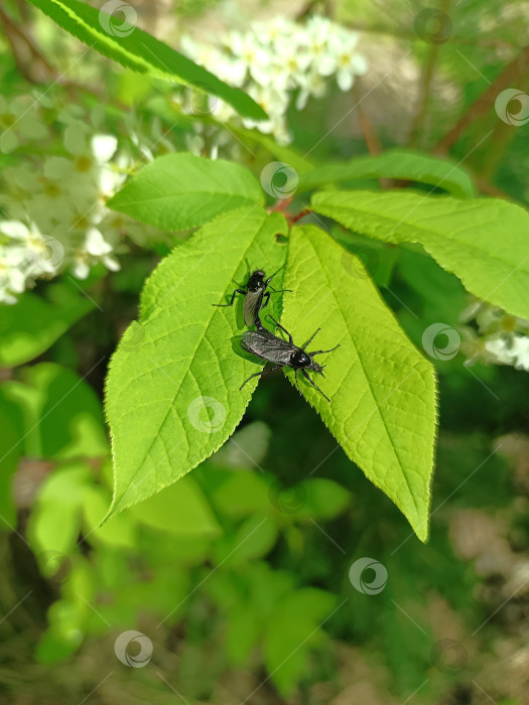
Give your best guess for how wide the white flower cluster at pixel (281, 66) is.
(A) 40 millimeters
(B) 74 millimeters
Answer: (A)
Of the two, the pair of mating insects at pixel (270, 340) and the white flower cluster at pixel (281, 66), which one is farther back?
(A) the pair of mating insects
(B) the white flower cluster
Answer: (B)
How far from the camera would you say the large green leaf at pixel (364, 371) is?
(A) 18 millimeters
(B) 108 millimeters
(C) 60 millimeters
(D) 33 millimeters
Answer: (B)
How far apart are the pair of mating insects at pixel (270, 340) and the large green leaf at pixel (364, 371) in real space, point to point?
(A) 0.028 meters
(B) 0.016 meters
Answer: (B)
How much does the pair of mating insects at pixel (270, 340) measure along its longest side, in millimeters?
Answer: 22 millimeters
